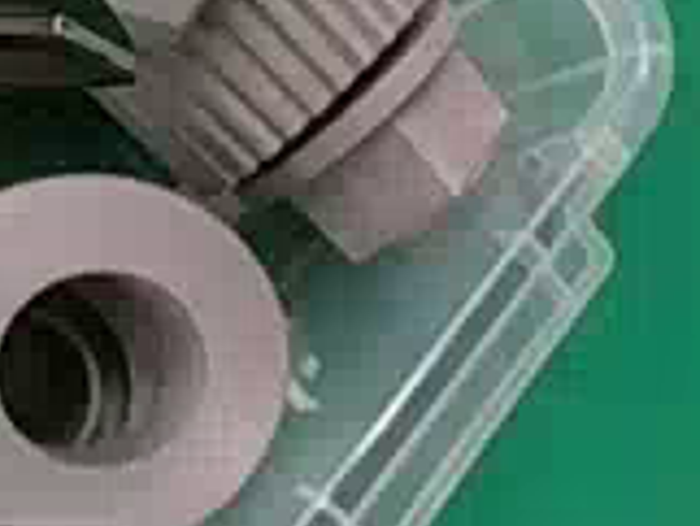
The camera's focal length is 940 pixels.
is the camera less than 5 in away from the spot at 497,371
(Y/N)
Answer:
N
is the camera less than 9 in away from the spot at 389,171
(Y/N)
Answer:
N
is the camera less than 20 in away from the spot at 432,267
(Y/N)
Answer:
Y
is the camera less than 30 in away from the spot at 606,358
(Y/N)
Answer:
Y
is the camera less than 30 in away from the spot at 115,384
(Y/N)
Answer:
Y
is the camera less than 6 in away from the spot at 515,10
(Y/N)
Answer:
N
